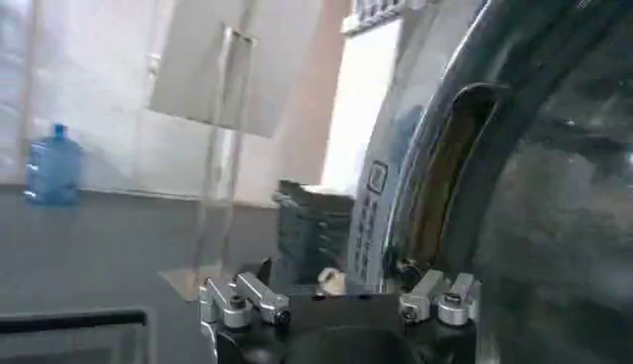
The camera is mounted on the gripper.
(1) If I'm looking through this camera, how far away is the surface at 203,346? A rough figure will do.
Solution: about 1.0 m
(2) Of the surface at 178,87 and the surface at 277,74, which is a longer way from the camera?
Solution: the surface at 277,74
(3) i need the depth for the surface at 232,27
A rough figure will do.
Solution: about 1.3 m
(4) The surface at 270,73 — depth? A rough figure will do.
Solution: about 1.4 m
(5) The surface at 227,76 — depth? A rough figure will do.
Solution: about 1.3 m
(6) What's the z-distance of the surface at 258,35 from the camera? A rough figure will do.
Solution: about 1.3 m
